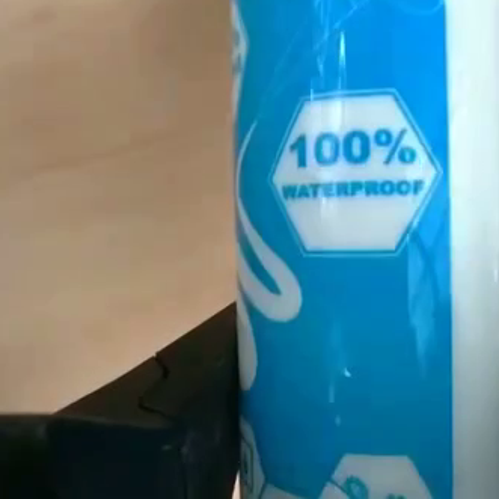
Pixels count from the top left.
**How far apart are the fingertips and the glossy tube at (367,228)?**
around 5.0 centimetres

